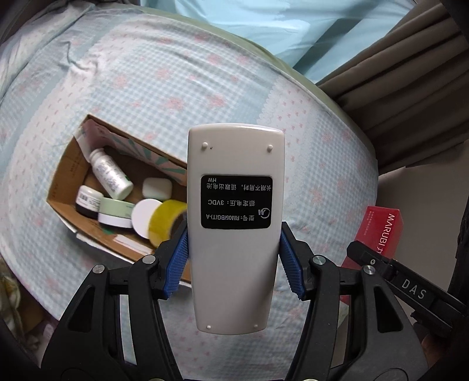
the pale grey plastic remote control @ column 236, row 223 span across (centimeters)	5.3
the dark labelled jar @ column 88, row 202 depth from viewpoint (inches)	9.5
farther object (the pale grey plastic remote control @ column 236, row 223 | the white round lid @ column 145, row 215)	white round lid
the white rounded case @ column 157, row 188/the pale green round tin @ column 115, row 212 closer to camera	pale green round tin
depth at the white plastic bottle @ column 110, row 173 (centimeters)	26.9
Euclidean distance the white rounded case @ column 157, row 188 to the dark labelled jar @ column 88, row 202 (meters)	0.144
